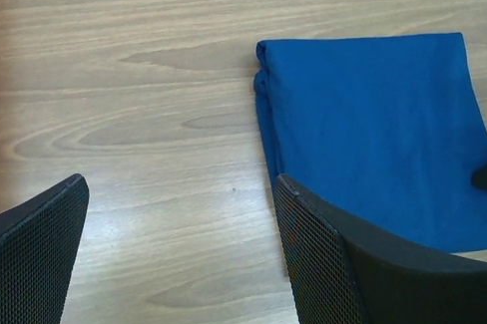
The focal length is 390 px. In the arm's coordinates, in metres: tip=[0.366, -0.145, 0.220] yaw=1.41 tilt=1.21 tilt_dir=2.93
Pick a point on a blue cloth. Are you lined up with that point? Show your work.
Blue cloth: at (370, 120)
Spot straight below the gripper: (157, 230)
Error right in the image ≈ 0.200 m
Error up in the image ≈ 0.102 m
Image right, in the arm's axes = (cos(yaw), sin(yaw)) = (cos(1.41), sin(1.41)) = (0.160, 0.987)
Image up, in the arm's axes = (-sin(yaw), cos(yaw)) = (-0.987, 0.160)
Move = error right × image right + error up × image up = 0.200 × (0.160, 0.987) + 0.102 × (-0.987, 0.160) = (-0.069, 0.214) m
New position = tip + move = (0.366, -0.145) + (-0.069, 0.214) = (0.297, 0.069) m
Distance to move = √((-0.069)² + 0.214²) = 0.225 m
Lined up (within 0.02 m)? 0.225 ≥ 0.02, so no
